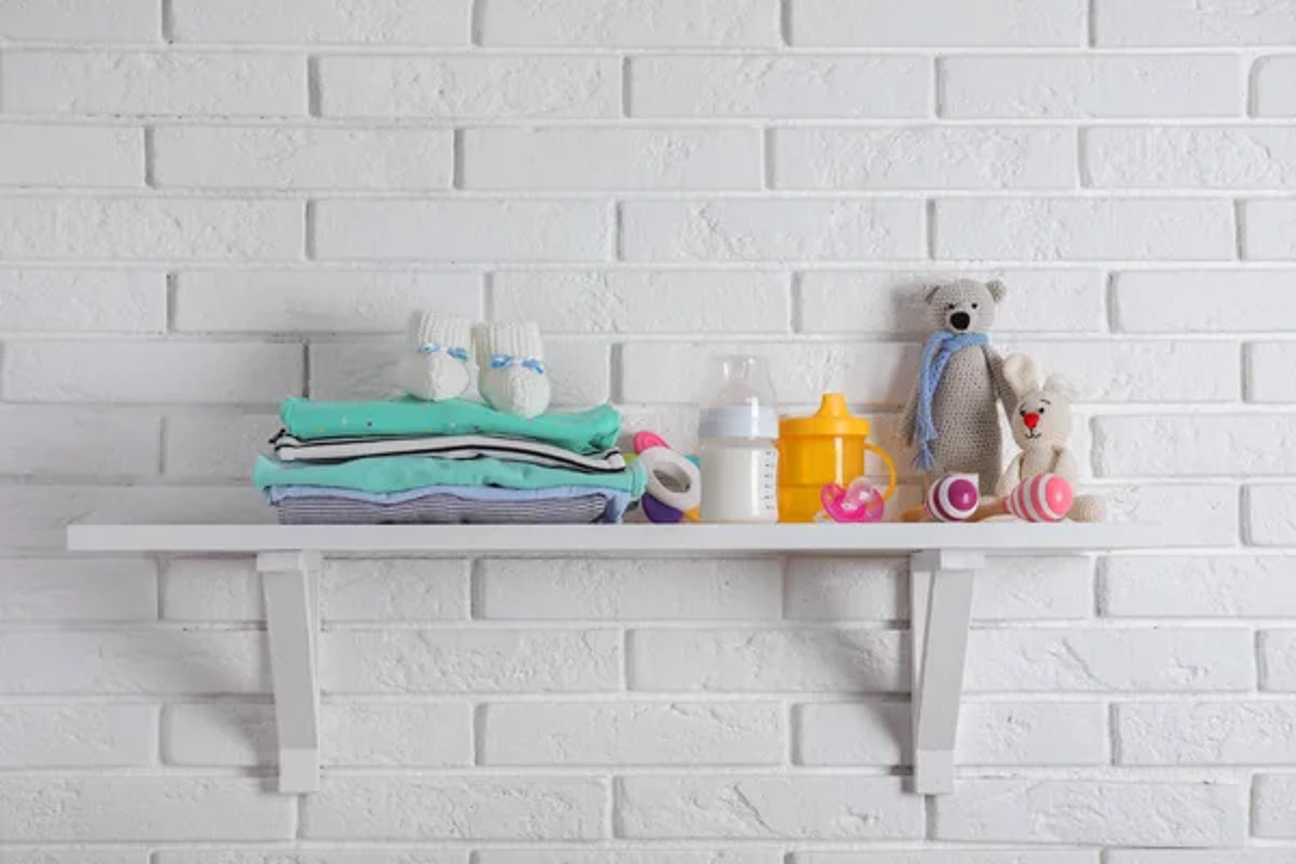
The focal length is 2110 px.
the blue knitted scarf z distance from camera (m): 2.1
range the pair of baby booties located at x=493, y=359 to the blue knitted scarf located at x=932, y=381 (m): 0.4
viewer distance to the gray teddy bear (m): 2.1
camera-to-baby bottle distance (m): 2.0
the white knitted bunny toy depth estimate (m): 2.0
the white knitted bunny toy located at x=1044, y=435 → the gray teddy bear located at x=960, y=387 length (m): 0.1
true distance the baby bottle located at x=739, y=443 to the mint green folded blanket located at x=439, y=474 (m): 0.3
